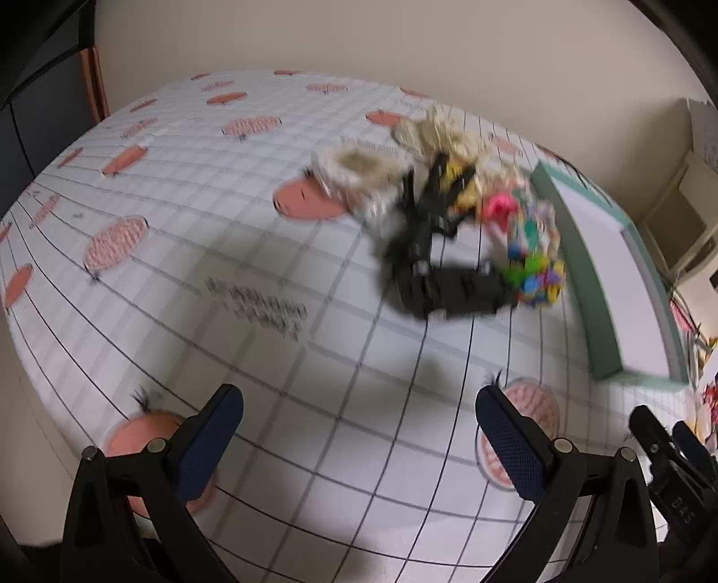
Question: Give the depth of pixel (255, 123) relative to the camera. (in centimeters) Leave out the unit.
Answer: 27.5

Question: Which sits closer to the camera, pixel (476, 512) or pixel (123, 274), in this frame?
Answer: pixel (476, 512)

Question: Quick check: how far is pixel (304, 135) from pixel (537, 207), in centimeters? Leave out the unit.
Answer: 24.9

